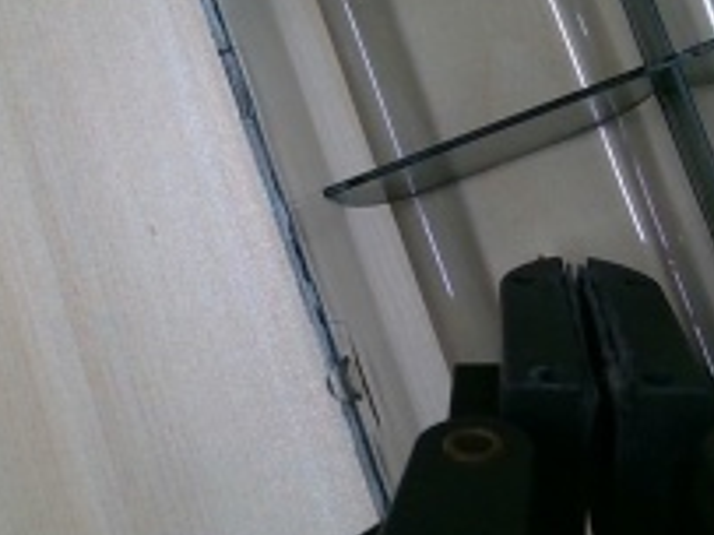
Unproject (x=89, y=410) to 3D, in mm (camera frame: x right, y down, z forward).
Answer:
(-53, 29, 168)

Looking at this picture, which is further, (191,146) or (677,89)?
(191,146)

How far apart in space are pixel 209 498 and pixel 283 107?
79 millimetres

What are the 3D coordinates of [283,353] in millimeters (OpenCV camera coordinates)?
(-14, 17, 156)

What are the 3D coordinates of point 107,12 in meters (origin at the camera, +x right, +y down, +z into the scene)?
(-0.050, -0.053, 0.169)

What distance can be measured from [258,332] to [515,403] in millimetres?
92

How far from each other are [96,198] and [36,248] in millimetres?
17

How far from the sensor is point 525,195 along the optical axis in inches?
5.63

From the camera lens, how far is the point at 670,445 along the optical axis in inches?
2.72

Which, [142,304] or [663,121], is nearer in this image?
[663,121]

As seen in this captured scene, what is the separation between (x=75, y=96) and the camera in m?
0.170

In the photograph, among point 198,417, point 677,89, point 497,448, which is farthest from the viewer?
point 198,417

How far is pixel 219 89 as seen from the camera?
0.161 meters

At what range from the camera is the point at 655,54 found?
135 millimetres

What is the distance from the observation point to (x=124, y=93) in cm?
16.7

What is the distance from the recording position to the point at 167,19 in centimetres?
16.5

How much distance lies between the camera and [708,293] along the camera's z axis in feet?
0.435

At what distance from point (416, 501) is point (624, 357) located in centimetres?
2.8

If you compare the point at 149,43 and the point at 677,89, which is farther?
the point at 149,43

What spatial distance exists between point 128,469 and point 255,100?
7.9cm

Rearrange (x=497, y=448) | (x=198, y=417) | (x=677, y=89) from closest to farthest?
(x=497, y=448), (x=677, y=89), (x=198, y=417)

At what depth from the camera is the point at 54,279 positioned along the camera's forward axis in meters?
0.171
